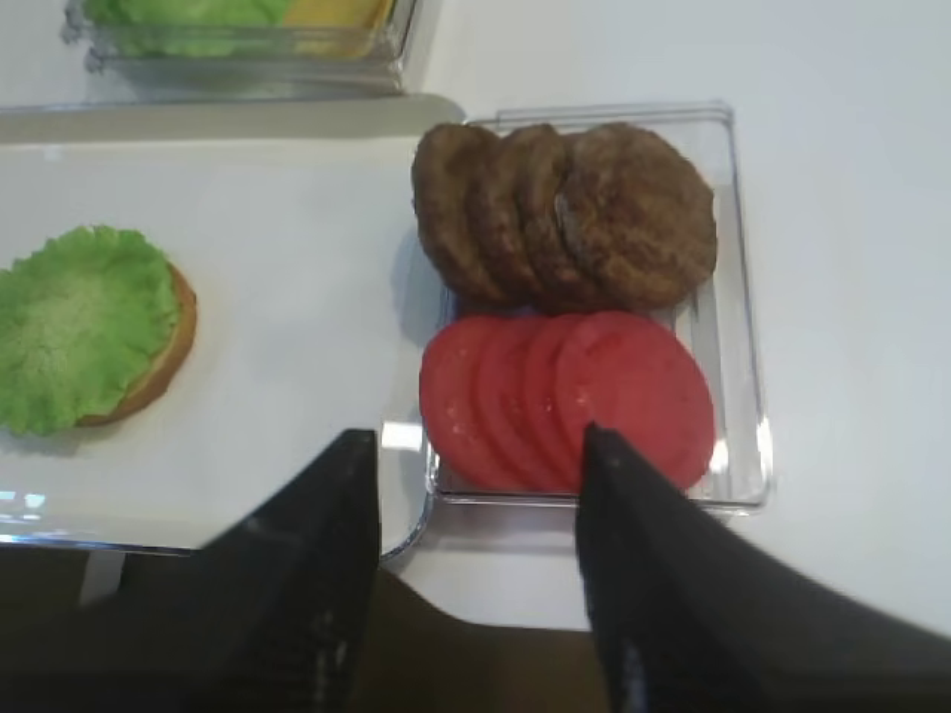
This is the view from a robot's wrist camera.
How far is the tomato slices in front of your fingers, counting only the direction they point (metres)? Use a full sentence.

The approach depth from the fingertips to the tomato slices is about 0.162 metres.

What lateral offset separates the tomato slices from the gripper's fingertips (metres)? Use a full sentence.

In the left-right direction, the tomato slices are displaced from the claw by 0.037 metres to the right.

